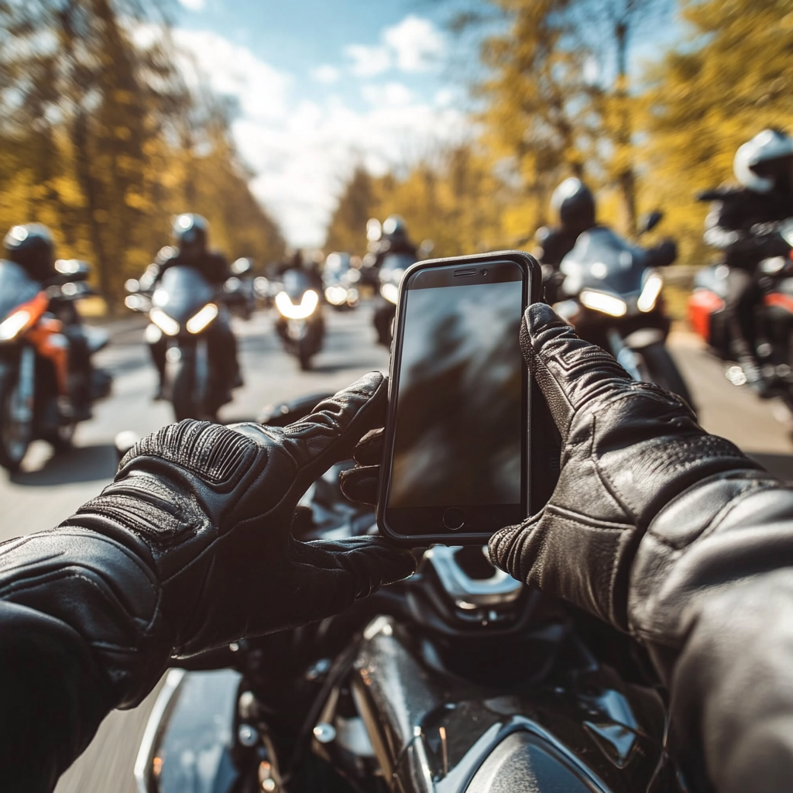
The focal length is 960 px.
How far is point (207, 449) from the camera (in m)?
0.454
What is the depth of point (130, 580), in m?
0.405
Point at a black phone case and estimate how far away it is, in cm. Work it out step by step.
Position in the image: (393, 367)
Edges: (417, 546), (484, 253)
Size in pixels = sqrt((484 - 417)^2 + (546 - 253)^2) = 301 px
Physical size: about 15.7 cm
Distance = focal length * physical size / size in pixels = 960 * 15.7 / 301 = 50.1 cm
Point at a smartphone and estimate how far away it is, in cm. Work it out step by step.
Position in the image: (458, 400)
Edges: (441, 543), (477, 255)
Size in pixels = sqrt((477 - 441)^2 + (543 - 255)^2) = 290 px
Physical size: about 14.7 cm
Distance = focal length * physical size / size in pixels = 960 * 14.7 / 290 = 48.7 cm
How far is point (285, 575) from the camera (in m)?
0.443
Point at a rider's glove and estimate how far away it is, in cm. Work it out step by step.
Position in the image: (606, 472)
Edges: (597, 616), (614, 361)
Size in pixels = sqrt((614 - 597)^2 + (616 - 361)^2) = 256 px
Physical size: about 10.9 cm
Distance = focal length * physical size / size in pixels = 960 * 10.9 / 256 = 40.9 cm
